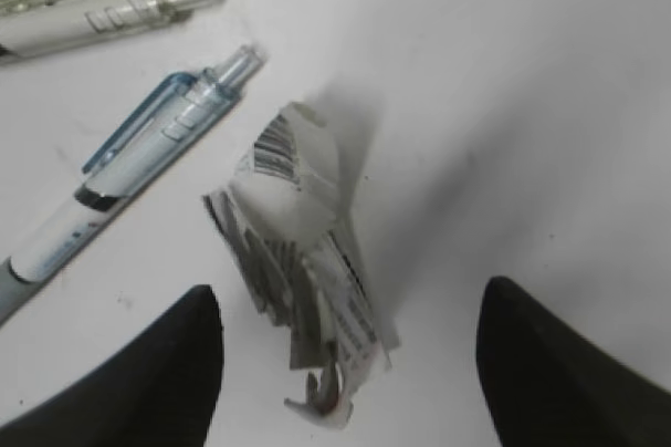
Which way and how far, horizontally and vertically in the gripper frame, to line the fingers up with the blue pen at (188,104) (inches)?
Left: 1.6 inches, up: 1.6 inches
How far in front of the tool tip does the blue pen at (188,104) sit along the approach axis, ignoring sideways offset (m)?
0.039 metres
